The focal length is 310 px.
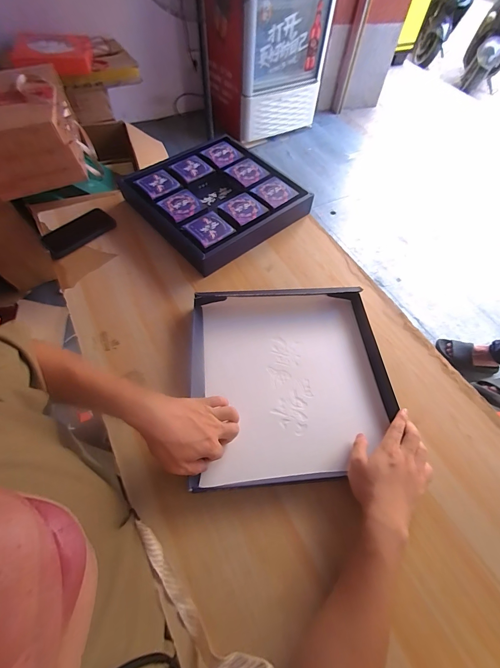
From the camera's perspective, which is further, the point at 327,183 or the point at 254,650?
the point at 327,183

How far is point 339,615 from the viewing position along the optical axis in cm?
35.6

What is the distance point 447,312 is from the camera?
1784 mm

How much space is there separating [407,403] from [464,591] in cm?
26.6

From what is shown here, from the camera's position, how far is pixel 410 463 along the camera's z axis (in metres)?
0.454

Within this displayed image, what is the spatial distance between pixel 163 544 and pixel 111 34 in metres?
2.803

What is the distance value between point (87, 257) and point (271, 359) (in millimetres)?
481

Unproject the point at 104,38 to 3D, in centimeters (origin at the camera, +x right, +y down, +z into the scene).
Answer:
(-86.1, -174.4, 185.8)

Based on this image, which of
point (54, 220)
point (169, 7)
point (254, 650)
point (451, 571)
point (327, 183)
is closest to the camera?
point (254, 650)

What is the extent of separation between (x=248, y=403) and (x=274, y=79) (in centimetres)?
258.4

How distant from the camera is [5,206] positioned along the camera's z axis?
1.186m

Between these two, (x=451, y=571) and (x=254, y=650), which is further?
(x=451, y=571)

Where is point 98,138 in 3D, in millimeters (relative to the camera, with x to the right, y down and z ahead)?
(-748, -967, 1555)

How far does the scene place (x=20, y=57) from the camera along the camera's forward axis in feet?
5.258

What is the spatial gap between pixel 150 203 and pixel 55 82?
985 mm

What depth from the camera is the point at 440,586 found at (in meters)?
0.432

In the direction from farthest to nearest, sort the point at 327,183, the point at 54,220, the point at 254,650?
the point at 327,183, the point at 54,220, the point at 254,650

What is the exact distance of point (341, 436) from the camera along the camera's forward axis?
0.522 metres

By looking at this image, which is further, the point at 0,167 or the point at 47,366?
the point at 0,167

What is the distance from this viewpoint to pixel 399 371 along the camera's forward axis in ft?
1.967

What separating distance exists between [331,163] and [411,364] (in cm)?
237.5

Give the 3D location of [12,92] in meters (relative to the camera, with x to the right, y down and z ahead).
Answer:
(-0.841, -0.852, 1.112)

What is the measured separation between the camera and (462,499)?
49.0 cm
